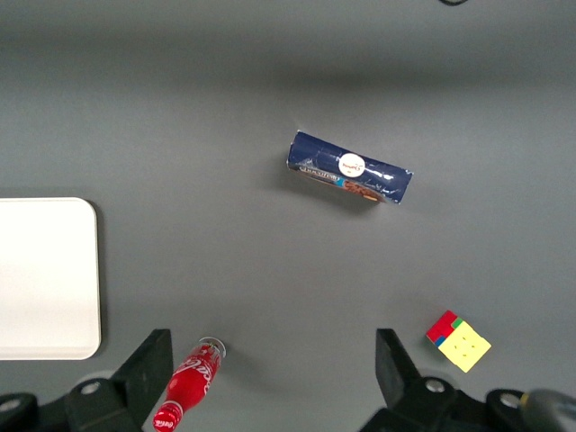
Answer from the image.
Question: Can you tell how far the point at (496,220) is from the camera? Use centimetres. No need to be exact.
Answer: 55 centimetres

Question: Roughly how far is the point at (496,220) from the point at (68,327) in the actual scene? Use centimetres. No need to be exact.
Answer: 72 centimetres

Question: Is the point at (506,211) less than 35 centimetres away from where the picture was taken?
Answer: no

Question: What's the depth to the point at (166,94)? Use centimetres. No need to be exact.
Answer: 56 centimetres

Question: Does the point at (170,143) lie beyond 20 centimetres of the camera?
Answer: yes

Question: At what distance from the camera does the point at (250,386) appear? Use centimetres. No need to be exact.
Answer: 57 centimetres

